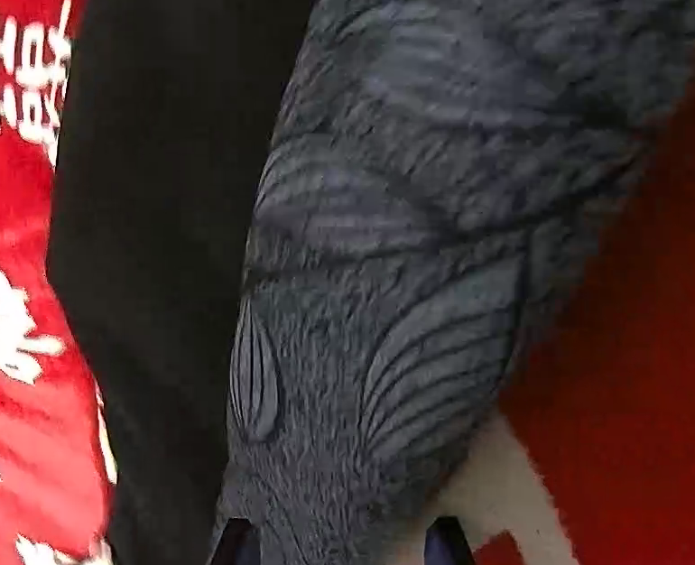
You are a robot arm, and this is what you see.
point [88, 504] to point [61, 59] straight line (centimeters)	79
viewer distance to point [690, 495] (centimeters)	8
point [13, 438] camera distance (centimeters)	73
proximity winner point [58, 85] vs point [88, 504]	point [58, 85]
